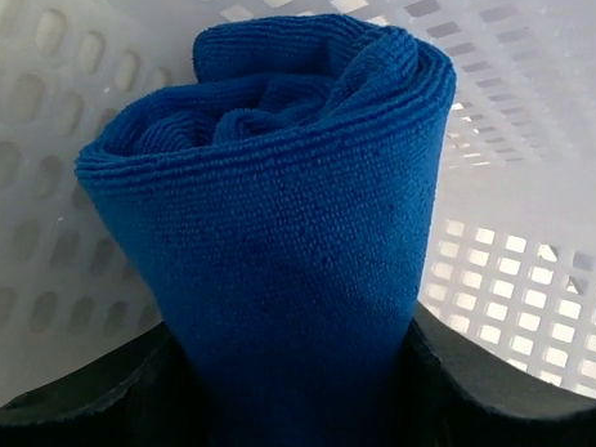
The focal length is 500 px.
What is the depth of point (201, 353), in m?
0.089
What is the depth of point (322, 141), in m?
0.072
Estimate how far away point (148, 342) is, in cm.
9.7
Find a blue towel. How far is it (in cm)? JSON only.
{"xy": [288, 228], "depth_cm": 7.6}
